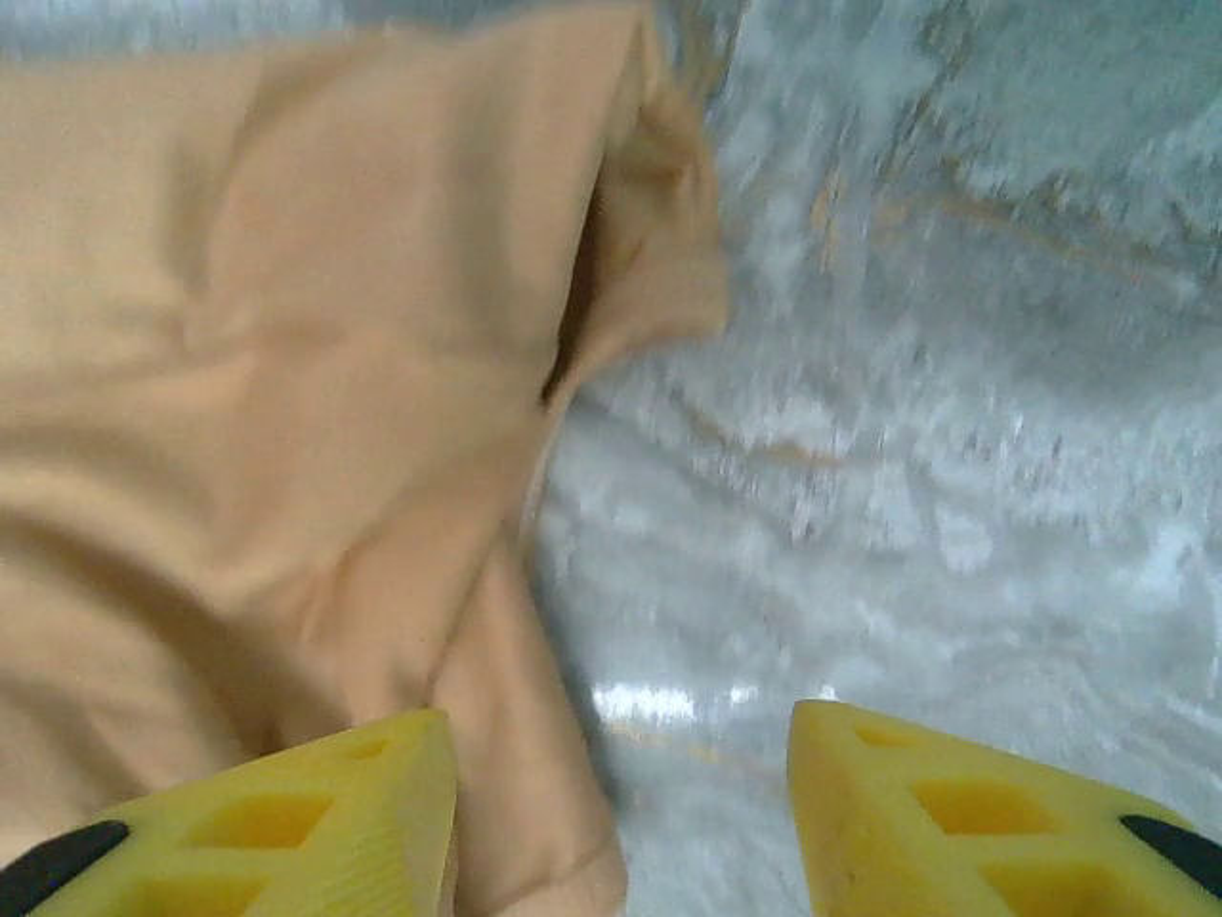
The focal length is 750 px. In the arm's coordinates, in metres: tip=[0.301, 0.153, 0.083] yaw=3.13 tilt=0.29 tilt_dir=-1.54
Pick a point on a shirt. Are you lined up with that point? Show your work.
Shirt: at (287, 421)
Going straight down, the gripper lands at: (622, 573)
Offset right in the image ≈ -0.059 m
Offset up in the image ≈ 0.037 m
Image right, in the arm's axes = (cos(yaw), sin(yaw)) = (cos(3.13), sin(3.13)) = (-1.000, 0.012)
Image up, in the arm's axes = (-sin(yaw), cos(yaw)) = (-0.012, -1.000)
Move = offset right * image right + offset up * image up = -0.059 * (-1.000, 0.012) + 0.037 * (-0.012, -1.000) = (0.059, -0.038) m
Target = tip + move = (0.301, 0.153) + (0.059, -0.038) = (0.360, 0.115) m
Distance to move = sqrt(0.059^2 + (-0.038)^2) = 0.070 m
Lined up (within 0.02 m)? 0.070 >= 0.02, so no
